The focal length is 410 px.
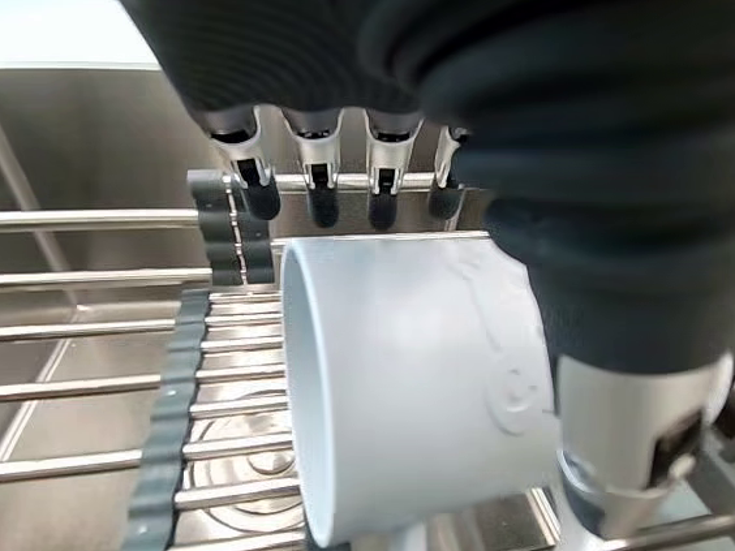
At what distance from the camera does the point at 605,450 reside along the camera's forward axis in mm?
59

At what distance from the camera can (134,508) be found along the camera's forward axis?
127 millimetres

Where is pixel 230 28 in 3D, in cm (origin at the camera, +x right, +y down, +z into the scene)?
(-2.1, -3.8, 6.6)

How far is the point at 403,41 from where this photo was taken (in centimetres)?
5.7

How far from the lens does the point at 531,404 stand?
0.292 ft

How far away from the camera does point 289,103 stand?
0.08 m

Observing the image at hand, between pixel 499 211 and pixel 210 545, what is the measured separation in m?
0.12

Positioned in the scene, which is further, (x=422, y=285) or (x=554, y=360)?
(x=422, y=285)

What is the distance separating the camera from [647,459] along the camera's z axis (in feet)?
0.19

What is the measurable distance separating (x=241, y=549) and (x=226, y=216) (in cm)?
12.9

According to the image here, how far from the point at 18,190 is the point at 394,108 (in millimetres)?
333

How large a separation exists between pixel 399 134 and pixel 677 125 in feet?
0.34

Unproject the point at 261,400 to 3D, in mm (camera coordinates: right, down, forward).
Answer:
(-45, 53, 170)

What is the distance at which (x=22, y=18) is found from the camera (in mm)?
417

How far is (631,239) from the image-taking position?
0.153ft

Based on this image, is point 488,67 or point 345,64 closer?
point 488,67

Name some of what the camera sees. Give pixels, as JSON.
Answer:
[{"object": "wire rack", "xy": [77, 387]}, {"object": "white mug", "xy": [402, 387]}]

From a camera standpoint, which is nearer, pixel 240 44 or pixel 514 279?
pixel 240 44
